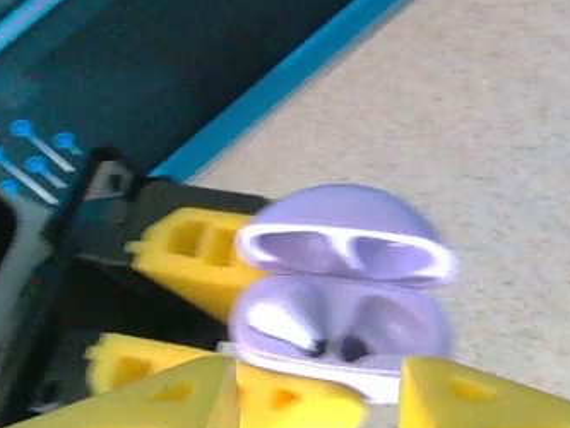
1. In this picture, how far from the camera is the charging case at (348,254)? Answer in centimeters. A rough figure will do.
The camera is 15 centimeters from the charging case at (348,254).
